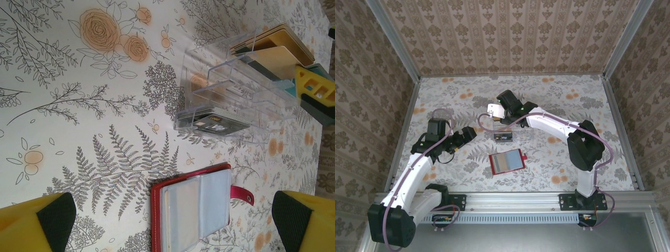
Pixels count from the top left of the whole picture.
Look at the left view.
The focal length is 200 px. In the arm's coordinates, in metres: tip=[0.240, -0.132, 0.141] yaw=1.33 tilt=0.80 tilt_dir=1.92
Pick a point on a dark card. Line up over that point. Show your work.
Dark card: at (214, 124)
Spot straight below the gripper: (83, 160)
Offset right in the picture: about 0.150 m
Offset up in the picture: about 0.029 m
Picture right, in the arm's axes = (cos(yaw), sin(yaw)) = (cos(1.33), sin(1.33)) = (0.238, 0.971)
Picture up, in the arm's axes = (-sin(yaw), cos(yaw)) = (-0.971, 0.238)
Move = offset right * picture right + offset up * picture up = 0.150 * (0.238, 0.971) + 0.029 * (-0.971, 0.238) = (0.008, 0.153) m
Goal = tip + move = (0.240, -0.132) + (0.008, 0.153) = (0.248, 0.021) m
Length of the move = sqrt(0.008^2 + 0.153^2) = 0.153 m
Lined up already (within 0.02 m)? 0.153 >= 0.02, so no
